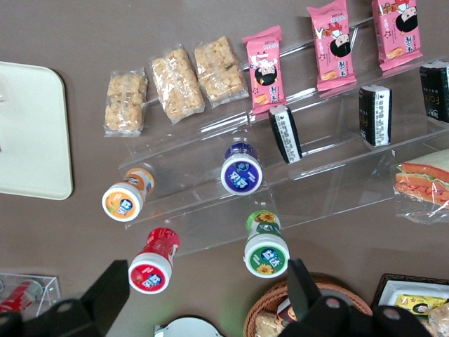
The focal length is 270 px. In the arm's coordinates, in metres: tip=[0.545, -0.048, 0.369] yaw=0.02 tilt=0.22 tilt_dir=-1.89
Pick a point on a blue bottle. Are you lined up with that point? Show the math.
Blue bottle: pixel (241, 170)
Going straight down, the gripper lands at: (232, 154)
Error right in the picture ≈ 0.013 m
Error up in the picture ≈ -0.016 m
Picture right, in the arm's axes = (cos(yaw), sin(yaw)) = (cos(0.02), sin(0.02)) = (1.000, 0.020)
Picture up, in the arm's axes = (-sin(yaw), cos(yaw)) = (-0.020, 1.000)
Move = error right × picture right + error up × picture up = 0.013 × (1.000, 0.020) + (-0.016) × (-0.020, 1.000) = (0.013, -0.016) m
New position = tip + move = (0.545, -0.048) + (0.013, -0.016) = (0.558, -0.064) m
Length of the move = √(0.013² + (-0.016)²) = 0.021 m
Lined up (within 0.02 m)? 0.021 ≥ 0.02, so no
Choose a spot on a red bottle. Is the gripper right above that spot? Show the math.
Red bottle: pixel (154, 263)
Going straight down, the gripper lands at: (232, 154)
Error right in the picture ≈ -0.096 m
Error up in the picture ≈ -0.120 m
Picture right, in the arm's axes = (cos(yaw), sin(yaw)) = (cos(0.02), sin(0.02)) = (1.000, 0.020)
Picture up, in the arm's axes = (-sin(yaw), cos(yaw)) = (-0.020, 1.000)
Move = error right × picture right + error up × picture up = -0.096 × (1.000, 0.020) + (-0.120) × (-0.020, 1.000) = (-0.094, -0.122) m
New position = tip + move = (0.545, -0.048) + (-0.094, -0.122) = (0.451, -0.170) m
Length of the move = √((-0.094)² + (-0.122)²) = 0.154 m
Lined up (within 0.02 m)? 0.154 ≥ 0.02, so no
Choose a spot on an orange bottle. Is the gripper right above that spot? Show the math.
Orange bottle: pixel (126, 196)
Going straight down, the gripper lands at: (232, 154)
Error right in the picture ≈ -0.147 m
Error up in the picture ≈ -0.054 m
Picture right, in the arm's axes = (cos(yaw), sin(yaw)) = (cos(0.02), sin(0.02)) = (1.000, 0.020)
Picture up, in the arm's axes = (-sin(yaw), cos(yaw)) = (-0.020, 1.000)
Move = error right × picture right + error up × picture up = -0.147 × (1.000, 0.020) + (-0.054) × (-0.020, 1.000) = (-0.146, -0.057) m
New position = tip + move = (0.545, -0.048) + (-0.146, -0.057) = (0.399, -0.105) m
Length of the move = √((-0.146)² + (-0.057)²) = 0.157 m
Lined up (within 0.02 m)? 0.157 ≥ 0.02, so no
